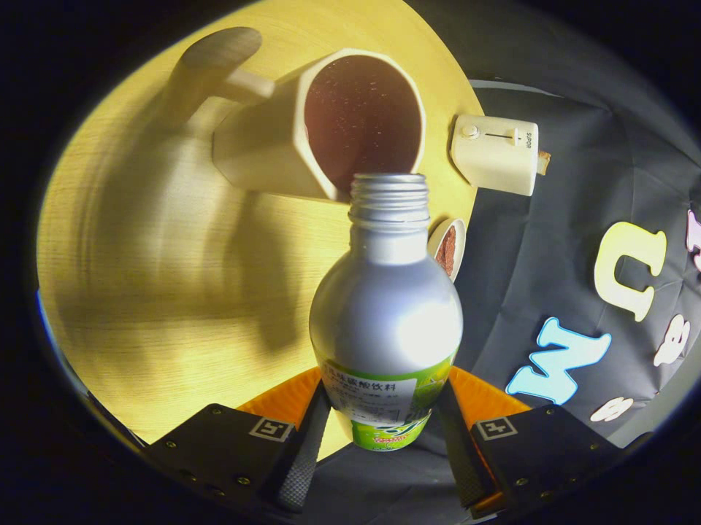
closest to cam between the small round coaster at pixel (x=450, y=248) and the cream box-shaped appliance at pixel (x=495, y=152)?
The cream box-shaped appliance.
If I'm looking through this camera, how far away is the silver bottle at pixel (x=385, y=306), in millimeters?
About 75 mm.
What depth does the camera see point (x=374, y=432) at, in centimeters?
About 10.3 cm.
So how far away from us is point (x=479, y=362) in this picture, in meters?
About 0.649 m.
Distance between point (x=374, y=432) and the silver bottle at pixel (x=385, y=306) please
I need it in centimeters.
About 9.9 cm.
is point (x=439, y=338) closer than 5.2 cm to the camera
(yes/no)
No.
